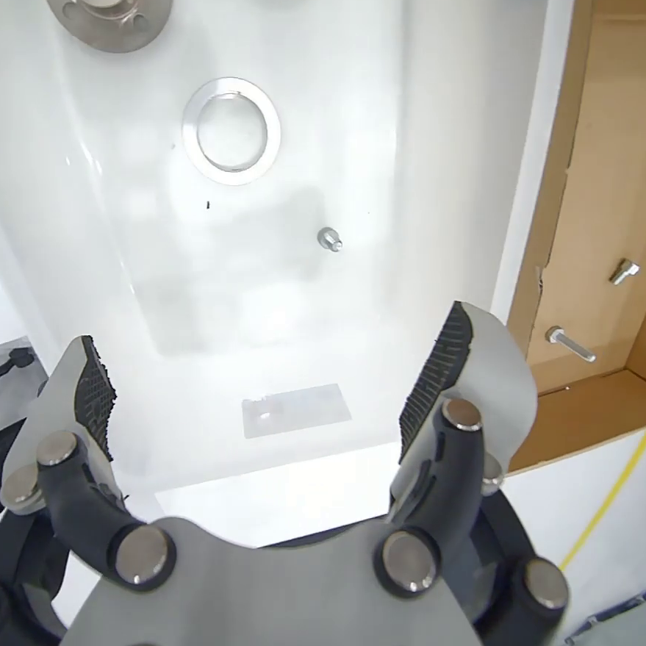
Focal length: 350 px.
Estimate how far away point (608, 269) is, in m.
0.272
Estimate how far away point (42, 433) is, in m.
0.085
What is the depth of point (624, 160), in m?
0.227
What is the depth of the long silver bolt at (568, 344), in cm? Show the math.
Physical size: about 4.0 cm
Edges: (548, 329), (590, 362)
Apparent size = sqrt((590 - 548)^2 + (362 - 329)^2) = 53 px
Distance from the camera = focal length * physical size / apparent size = 350 * 4.0 / 53 = 26.4 cm
